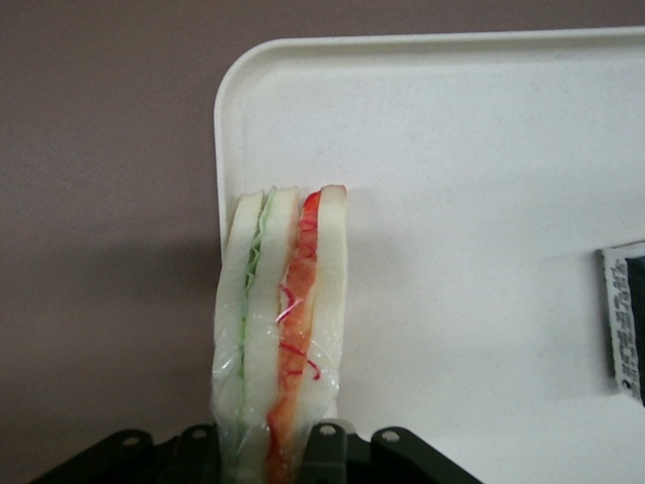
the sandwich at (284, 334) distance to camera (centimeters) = 13.2
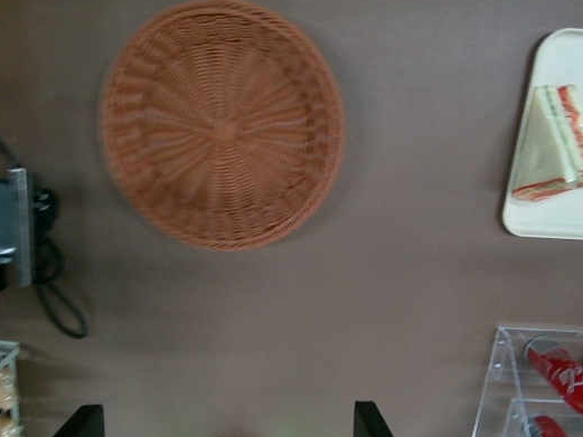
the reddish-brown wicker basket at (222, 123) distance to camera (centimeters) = 56.3
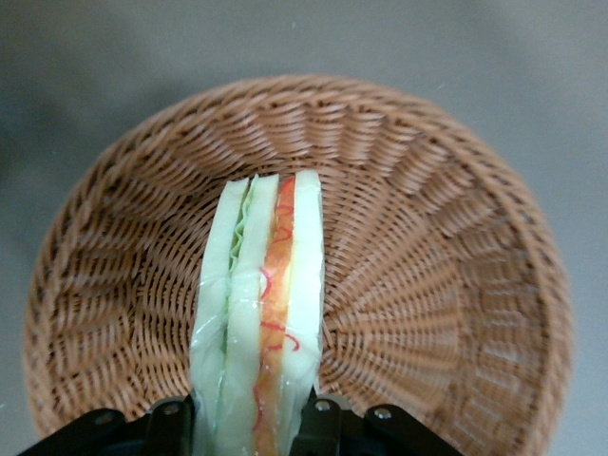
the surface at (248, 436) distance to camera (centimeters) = 12.4
